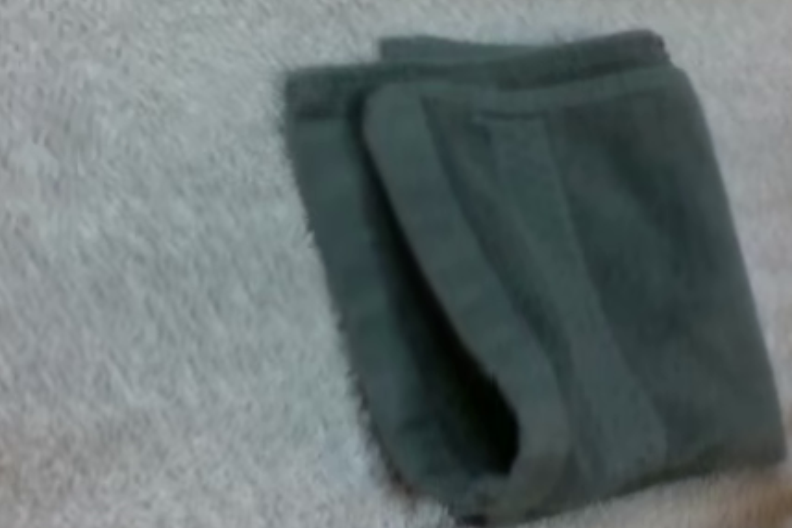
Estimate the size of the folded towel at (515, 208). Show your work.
Physical size ~ 15.4 cm
Endpoints: (471, 43), (593, 501)
Apparent size = sqrt((593 - 471)**2 + (501 - 43)**2) = 474 px
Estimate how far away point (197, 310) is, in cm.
30.0
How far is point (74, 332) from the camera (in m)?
0.280
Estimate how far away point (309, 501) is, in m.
0.311
